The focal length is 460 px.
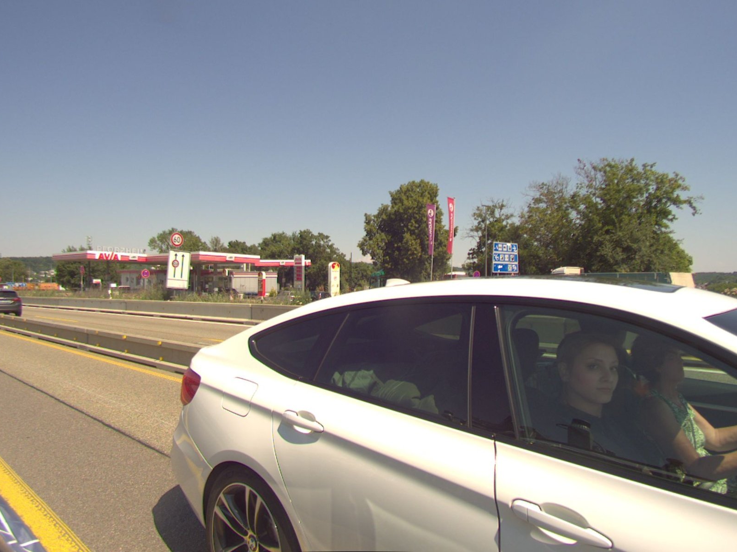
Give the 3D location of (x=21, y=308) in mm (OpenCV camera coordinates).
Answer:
(-17344, 1611, 22532)

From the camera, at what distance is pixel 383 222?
41.2m

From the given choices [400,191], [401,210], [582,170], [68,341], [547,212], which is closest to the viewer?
[68,341]

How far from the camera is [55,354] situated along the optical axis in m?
9.78

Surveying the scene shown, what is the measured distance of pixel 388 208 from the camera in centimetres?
4066

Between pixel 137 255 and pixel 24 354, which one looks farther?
pixel 137 255

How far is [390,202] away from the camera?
142 ft

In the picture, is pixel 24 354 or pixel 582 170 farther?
pixel 582 170

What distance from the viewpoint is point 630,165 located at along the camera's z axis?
47.7m

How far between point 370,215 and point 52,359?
3367 centimetres

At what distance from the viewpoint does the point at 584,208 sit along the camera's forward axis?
145 feet

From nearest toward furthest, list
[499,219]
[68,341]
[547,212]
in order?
[68,341], [547,212], [499,219]

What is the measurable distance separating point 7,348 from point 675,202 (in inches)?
2094

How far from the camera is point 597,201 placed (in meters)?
41.6

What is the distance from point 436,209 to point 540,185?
1938 centimetres

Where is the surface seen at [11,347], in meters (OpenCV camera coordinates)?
(-8.80, 1.71, 11.11)

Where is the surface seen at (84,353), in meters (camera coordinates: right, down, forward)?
(-6.31, 1.67, 10.06)

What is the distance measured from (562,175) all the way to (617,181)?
6.87 metres

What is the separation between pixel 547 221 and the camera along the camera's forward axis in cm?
4512

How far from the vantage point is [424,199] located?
3841 centimetres

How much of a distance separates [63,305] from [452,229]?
31556mm

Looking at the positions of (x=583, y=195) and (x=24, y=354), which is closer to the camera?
(x=24, y=354)

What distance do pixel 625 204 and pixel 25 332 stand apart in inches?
1821
